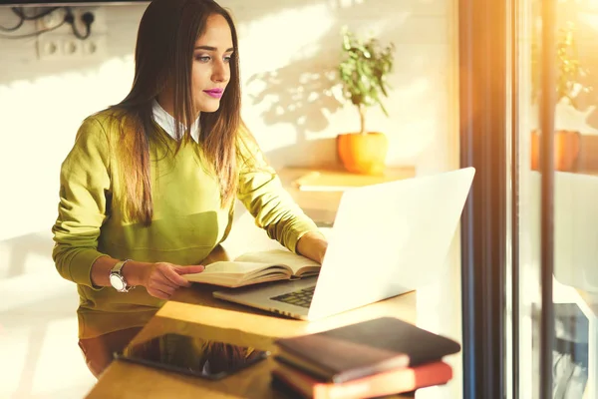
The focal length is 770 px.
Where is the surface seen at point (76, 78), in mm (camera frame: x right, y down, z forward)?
(-841, -457, 2920)

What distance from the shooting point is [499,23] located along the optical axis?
2.02 meters

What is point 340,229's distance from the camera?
109cm

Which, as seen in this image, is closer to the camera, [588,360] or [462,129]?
[588,360]

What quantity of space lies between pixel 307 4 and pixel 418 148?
65 cm

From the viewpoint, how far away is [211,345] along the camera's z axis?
1081 mm

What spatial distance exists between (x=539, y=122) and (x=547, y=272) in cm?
25

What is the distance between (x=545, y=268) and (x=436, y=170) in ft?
5.25

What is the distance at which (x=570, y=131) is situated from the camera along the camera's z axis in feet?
4.11

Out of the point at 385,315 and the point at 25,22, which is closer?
the point at 385,315

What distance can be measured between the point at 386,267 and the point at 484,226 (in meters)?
1.02

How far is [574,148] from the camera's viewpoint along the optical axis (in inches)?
49.0

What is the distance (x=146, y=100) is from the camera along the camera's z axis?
1791mm

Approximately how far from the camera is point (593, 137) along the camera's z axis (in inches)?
45.9

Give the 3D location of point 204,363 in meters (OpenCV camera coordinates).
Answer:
(-0.12, 0.21, 1.01)

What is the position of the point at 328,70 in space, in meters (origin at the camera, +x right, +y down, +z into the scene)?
(0.11, -0.46, 2.78)

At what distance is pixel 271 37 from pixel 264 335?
185 cm

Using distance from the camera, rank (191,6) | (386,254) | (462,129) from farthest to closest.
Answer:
(462,129) > (191,6) > (386,254)

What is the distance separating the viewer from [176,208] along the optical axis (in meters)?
1.76

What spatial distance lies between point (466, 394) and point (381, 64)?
1.11m

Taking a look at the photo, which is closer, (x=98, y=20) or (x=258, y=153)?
(x=258, y=153)

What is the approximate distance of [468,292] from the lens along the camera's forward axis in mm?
2350

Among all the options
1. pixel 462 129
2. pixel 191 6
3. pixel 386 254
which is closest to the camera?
pixel 386 254
